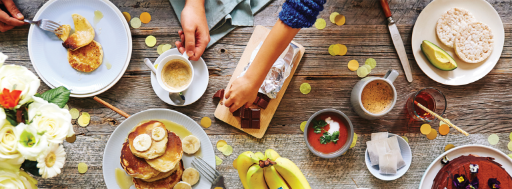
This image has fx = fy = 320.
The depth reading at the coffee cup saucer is 73 centimetres.
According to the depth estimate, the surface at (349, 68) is 77 centimetres from the camera.
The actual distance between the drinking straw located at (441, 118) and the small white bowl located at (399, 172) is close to 15 centimetres.
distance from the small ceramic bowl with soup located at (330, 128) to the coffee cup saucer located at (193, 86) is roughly 32 centimetres
